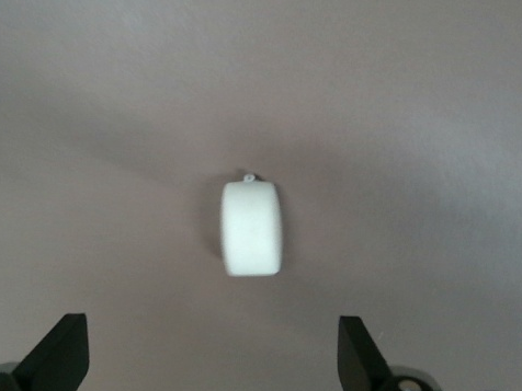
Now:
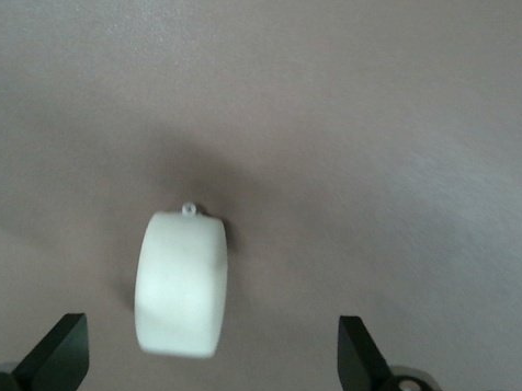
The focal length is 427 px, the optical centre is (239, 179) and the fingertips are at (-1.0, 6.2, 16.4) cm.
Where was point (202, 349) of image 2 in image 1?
[270, 272]
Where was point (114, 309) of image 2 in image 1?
[205, 255]
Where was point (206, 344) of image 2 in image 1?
[274, 268]
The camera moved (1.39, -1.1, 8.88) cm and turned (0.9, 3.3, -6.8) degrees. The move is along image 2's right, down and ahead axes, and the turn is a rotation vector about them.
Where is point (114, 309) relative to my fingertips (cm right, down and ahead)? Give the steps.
Same point in image 1: (205, 255)
Lens distortion: small
With the camera's turn undone = (205, 255) rotated by (-0.9, -3.3, 6.8) degrees = (171, 256)
Shift in x = 171 - 114 = 57 px
Pixels from centre = 171 - 239 = -68 px
Depth = (focal length * move right - pixels from centre * move ahead) / shift = (427 * 1.39 - (-68) * 8.88) / 57 = (593.53 - (-603.84)) / 57 = 1197.37 / 57 = 21.0 cm
Right of the camera = (x - centre x) * depth / focal length = (114 - 239) * 21.0 / 427 = -6.1 cm
Down from the camera = (y - centre y) * depth / focal length = (309 - 179) * 21.0 / 427 = 6.4 cm
From the fingertips = (right, down, depth) - fingertips = (-6.1, 6.4, 21.0) - (-1.0, 6.2, 16.4) = (-5.1, 0.2, 4.6) cm
Between the fingers? no
